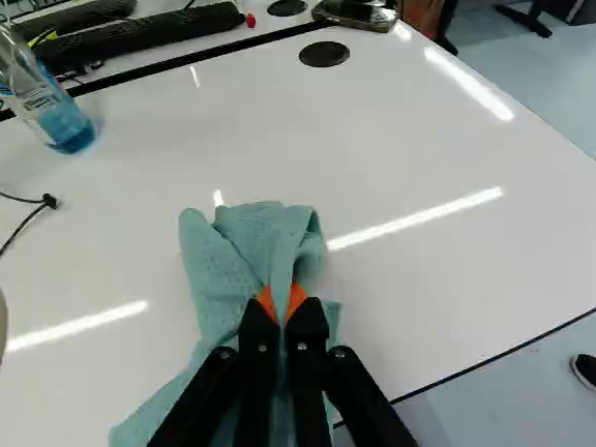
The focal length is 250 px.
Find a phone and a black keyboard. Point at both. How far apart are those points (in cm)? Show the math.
Phone: at (350, 13), depth ≈ 48.6 cm
Black keyboard: at (62, 53), depth ≈ 46.4 cm
Offset in the image plane ≈ 57.1 cm
Depth offset = 48.6 - 46.4 = 2.2 cm
Total distance = √(offset in the image plane² + depth offset²) = √(57.1² + 2.2²) = 57.1 cm
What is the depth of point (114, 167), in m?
0.343
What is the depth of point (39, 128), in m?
0.325
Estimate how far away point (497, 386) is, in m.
0.822
